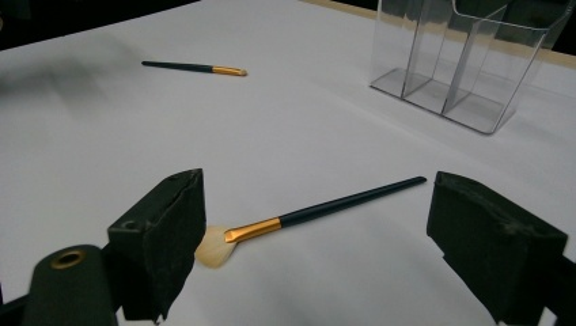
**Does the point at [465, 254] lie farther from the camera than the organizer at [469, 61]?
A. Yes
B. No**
B

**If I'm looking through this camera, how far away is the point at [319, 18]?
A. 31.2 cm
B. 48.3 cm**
B

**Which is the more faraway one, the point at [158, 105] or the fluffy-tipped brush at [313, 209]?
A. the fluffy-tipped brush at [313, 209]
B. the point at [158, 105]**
B

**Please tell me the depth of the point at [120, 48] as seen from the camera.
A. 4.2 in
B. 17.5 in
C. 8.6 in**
B

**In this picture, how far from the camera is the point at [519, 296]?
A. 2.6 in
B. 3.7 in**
A

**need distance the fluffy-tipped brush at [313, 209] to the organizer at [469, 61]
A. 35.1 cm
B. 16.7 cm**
B

